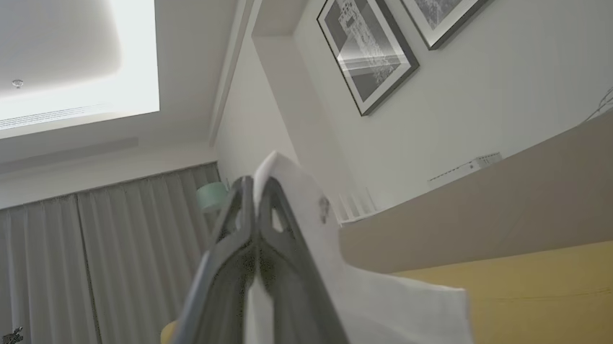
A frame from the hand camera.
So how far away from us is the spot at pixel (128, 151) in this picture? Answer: About 343.4 cm.
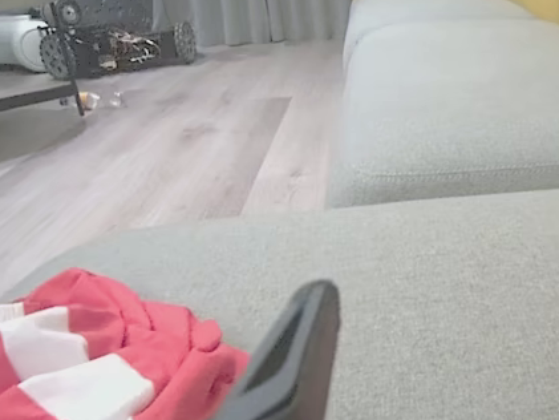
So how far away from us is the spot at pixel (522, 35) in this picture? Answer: About 135.4 cm.
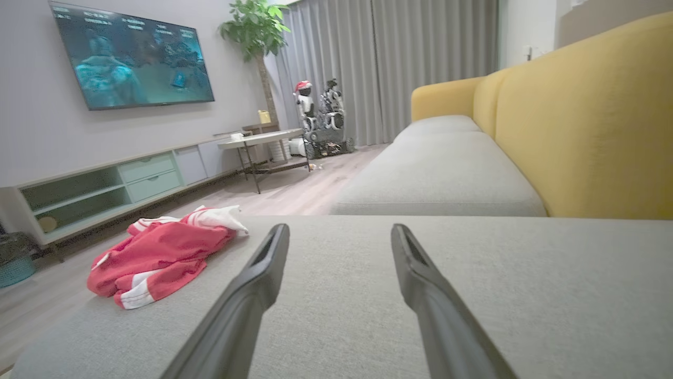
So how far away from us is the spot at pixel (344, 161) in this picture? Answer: About 298.9 cm.
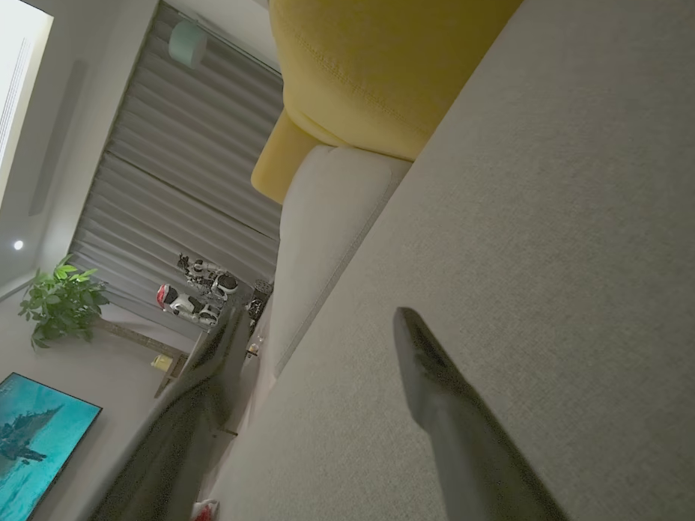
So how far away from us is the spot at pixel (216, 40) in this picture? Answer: About 339.1 cm.
